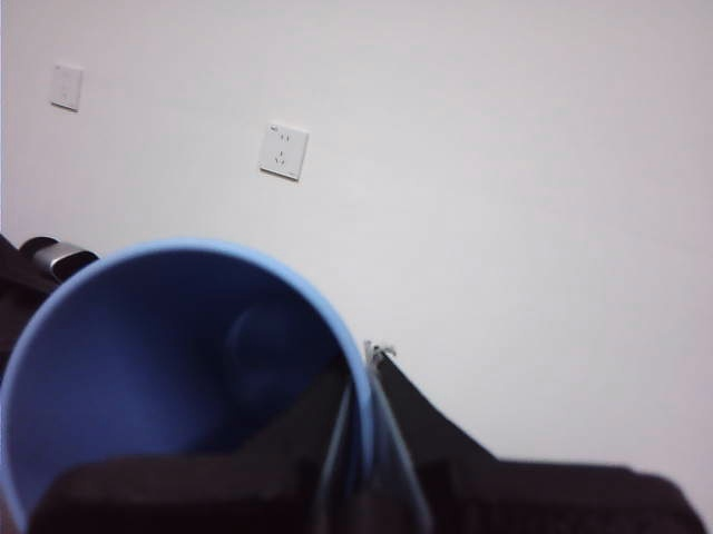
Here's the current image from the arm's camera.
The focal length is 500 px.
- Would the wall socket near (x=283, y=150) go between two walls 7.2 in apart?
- yes
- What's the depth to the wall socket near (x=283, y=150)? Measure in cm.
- approximately 92.6 cm
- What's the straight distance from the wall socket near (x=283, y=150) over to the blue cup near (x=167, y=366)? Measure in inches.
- approximately 31.4 in
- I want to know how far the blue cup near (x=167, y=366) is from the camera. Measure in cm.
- approximately 17.3 cm
